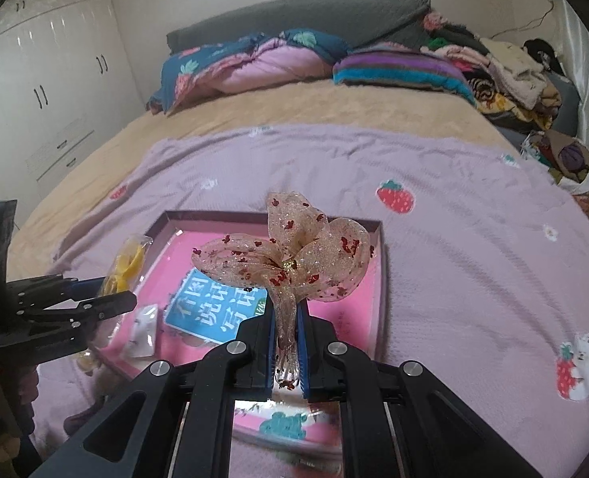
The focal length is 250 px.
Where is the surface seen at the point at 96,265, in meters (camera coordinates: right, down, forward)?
(-0.331, 0.045, 0.312)

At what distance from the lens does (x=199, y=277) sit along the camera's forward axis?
0.912ft

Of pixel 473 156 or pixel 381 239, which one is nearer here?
pixel 381 239

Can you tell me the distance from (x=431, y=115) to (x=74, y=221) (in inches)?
41.30

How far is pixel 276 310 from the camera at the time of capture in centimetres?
11.0

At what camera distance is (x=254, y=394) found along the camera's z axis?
63mm

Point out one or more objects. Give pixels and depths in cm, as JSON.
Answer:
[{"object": "sequin bow", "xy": [288, 256], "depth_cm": 12.6}]

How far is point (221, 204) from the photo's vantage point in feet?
1.205

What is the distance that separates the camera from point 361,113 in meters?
0.595

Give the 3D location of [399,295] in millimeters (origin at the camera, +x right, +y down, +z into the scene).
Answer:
(103, 56, 222)

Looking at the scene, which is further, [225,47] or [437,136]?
[225,47]

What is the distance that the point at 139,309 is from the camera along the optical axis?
0.827ft

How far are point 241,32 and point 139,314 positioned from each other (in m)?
2.042

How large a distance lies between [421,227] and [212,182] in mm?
343

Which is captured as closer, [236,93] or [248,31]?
[236,93]

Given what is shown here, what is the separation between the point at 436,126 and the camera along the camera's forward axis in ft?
1.667

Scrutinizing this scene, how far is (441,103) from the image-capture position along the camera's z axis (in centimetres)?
64.8

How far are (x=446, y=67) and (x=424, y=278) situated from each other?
3.368 feet
